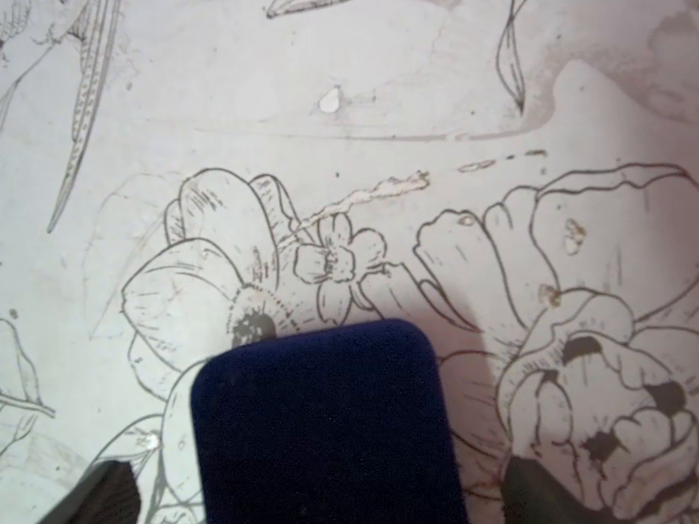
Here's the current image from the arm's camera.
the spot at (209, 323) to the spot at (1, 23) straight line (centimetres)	11.7
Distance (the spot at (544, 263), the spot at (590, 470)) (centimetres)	4.3
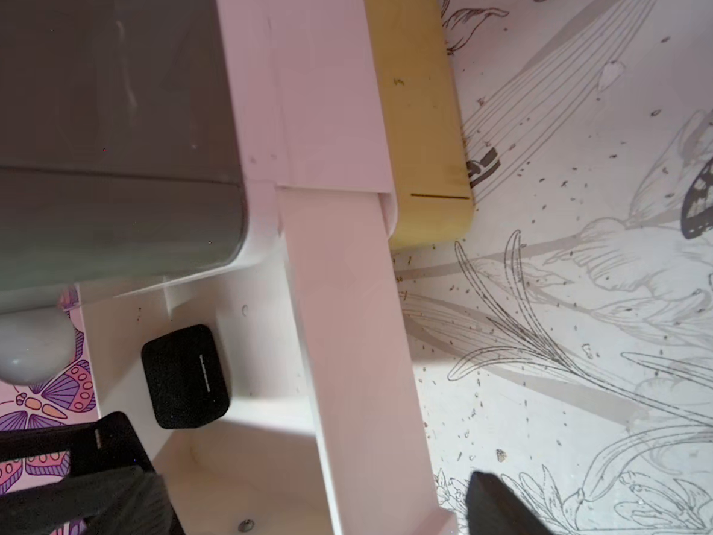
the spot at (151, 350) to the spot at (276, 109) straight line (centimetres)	18.8
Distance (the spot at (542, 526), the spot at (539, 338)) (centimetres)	13.7
